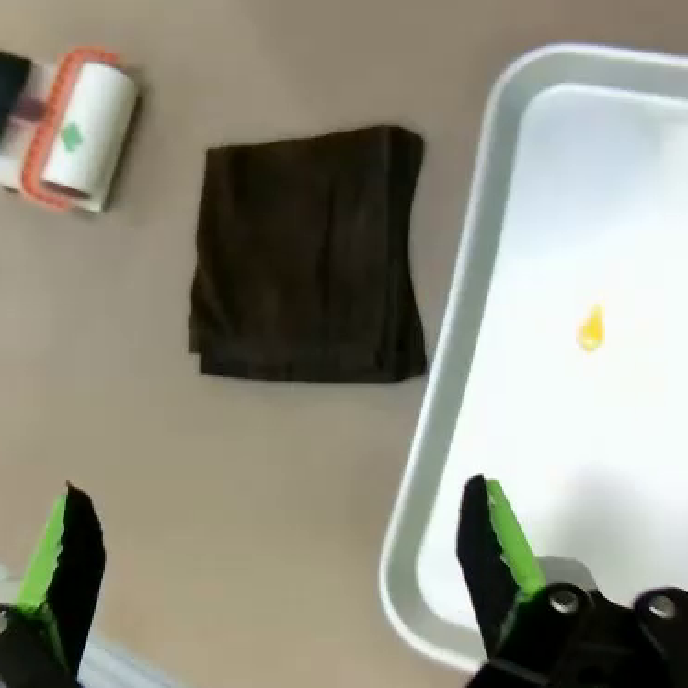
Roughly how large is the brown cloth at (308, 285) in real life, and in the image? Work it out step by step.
Actual size ≈ 16.2 cm
Endpoints: (308, 138), (308, 379)
Apparent size = 379 - 138 = 241 px
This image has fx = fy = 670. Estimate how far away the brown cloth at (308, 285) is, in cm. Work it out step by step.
Depth = focal length × actual size / apparent size = 670 × 16.2 / 241 = 45.0 cm
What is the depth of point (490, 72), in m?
0.390
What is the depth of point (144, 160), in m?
0.525
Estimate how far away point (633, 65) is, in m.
0.324
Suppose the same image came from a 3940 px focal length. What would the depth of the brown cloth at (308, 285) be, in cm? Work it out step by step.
Depth = focal length × actual size / apparent size = 3940 × 16.2 / 241 = 264.8 cm
